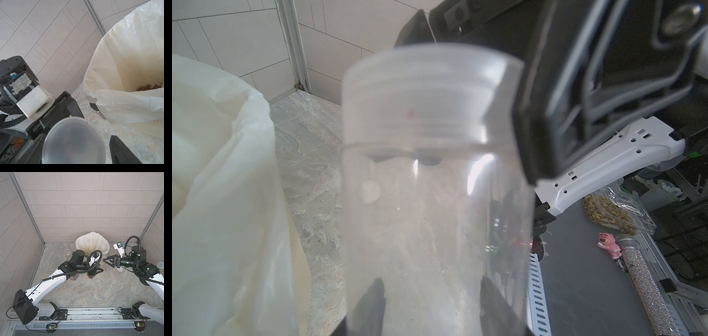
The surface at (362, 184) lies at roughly 7.0 cm from the camera.
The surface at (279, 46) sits 56.4 cm from the camera.
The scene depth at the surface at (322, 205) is 40.5 cm.
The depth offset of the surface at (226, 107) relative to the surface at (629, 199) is -49.7 cm.
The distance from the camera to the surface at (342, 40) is 57.3 cm.
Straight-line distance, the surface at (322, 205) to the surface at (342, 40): 48.0 cm.
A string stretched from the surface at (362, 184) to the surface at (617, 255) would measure 74.6 cm.
